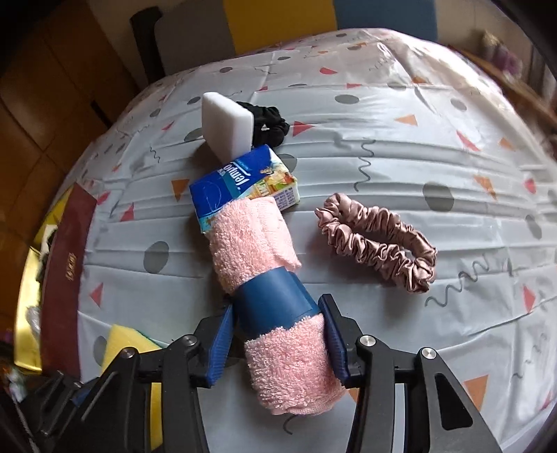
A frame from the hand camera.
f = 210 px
Looking at this photo, what's the depth of the surface at [166, 338] (inches)? Answer in JSON.
=> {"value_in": 5.1}
What's the depth to the surface at [434, 294] (inches)? Answer in JSON.
=> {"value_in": 4.2}
Report the depth value at the surface at [344, 324]. (in inches) Answer in JSON.
=> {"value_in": 3.4}
When you look at this photo, can you tell me which of the two, the surface at [256, 299] or the surface at [315, 154], is positioned farther away from the camera that took it? Answer in JSON.
=> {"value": "surface at [315, 154]"}
Estimate how far from the lens the surface at [112, 339] is. (in inches) Answer in JSON.
=> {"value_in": 4.3}
